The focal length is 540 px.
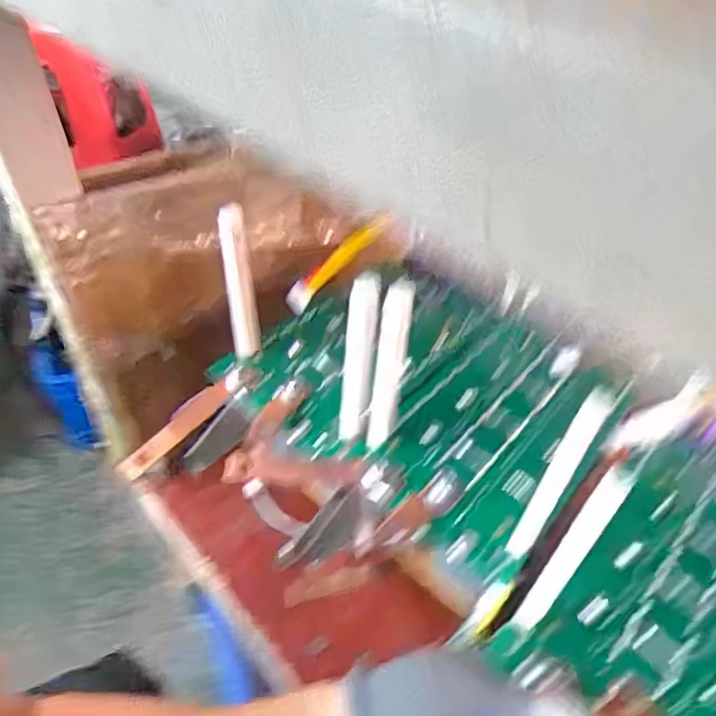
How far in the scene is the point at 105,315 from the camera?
41.6 cm

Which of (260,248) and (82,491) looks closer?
(260,248)

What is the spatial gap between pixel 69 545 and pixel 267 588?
0.703 meters

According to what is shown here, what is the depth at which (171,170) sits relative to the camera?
403mm

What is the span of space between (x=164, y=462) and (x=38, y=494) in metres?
0.687

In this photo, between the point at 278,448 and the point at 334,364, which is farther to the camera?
the point at 334,364

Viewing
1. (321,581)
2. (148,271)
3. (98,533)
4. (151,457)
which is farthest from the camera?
(98,533)

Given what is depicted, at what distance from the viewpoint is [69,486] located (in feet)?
3.494

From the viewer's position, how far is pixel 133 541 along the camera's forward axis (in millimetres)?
1002

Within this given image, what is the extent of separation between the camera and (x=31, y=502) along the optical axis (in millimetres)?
1047

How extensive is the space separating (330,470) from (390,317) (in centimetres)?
12.4

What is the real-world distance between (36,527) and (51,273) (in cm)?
83.7

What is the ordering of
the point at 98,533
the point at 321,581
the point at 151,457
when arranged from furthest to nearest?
the point at 98,533, the point at 321,581, the point at 151,457

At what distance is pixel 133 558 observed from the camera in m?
0.976

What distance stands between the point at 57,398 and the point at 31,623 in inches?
16.90

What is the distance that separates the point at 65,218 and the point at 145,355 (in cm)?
12.3

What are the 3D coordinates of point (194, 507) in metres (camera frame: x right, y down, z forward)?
(-0.163, 0.149, 0.541)

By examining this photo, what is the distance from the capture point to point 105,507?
1041mm

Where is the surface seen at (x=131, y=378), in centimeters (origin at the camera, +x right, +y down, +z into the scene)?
(-19.4, 1.8, 46.3)

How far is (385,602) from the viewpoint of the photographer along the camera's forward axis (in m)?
0.467

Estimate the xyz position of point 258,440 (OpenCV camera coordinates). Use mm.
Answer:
(-71, 59, 388)

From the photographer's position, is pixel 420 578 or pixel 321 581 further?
pixel 321 581

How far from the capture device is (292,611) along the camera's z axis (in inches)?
18.62
